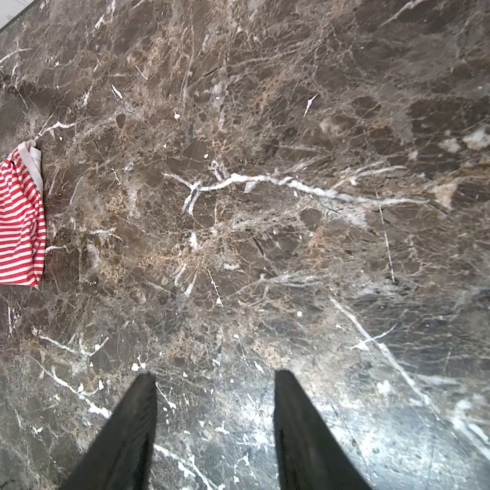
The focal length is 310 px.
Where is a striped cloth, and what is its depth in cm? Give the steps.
Pixel: (2, 189)
Endpoints: (0, 164), (8, 284)
Span in the image = sqrt((8 - 0)^2 + (284 - 164)^2) = 120 px
Actual span ≈ 16.8 cm
Depth = focal length * actual span / span in the image = 310 * 16.8 / 120 = 43.4 cm
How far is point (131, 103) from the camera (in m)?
0.354
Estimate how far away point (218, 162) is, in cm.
28.6
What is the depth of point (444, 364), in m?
0.190
